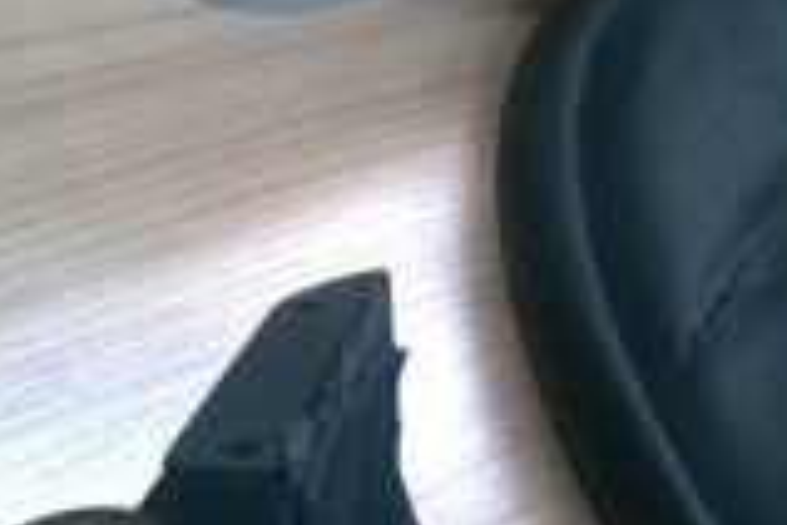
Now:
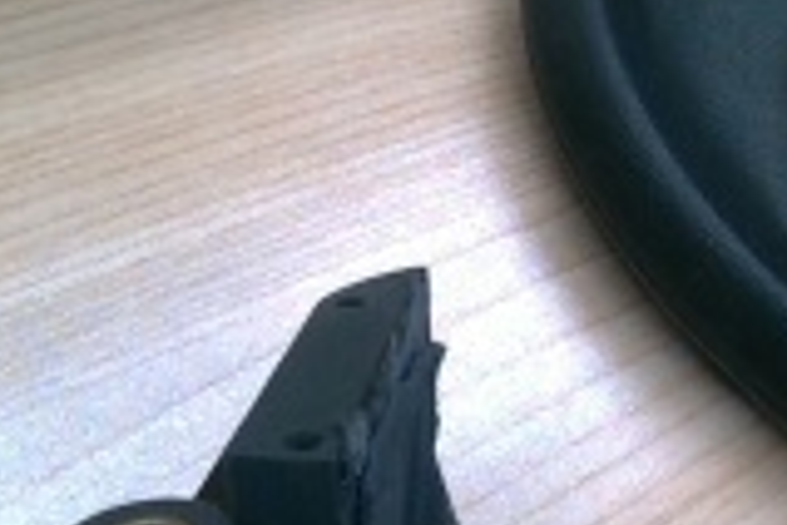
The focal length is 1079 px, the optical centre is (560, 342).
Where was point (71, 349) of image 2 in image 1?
out of view
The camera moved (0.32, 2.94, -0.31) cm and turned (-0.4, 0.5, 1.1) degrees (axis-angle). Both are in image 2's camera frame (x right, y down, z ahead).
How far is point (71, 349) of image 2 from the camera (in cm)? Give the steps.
In image 1: out of view, so can't triangulate
Depth ≈ 13.7 cm
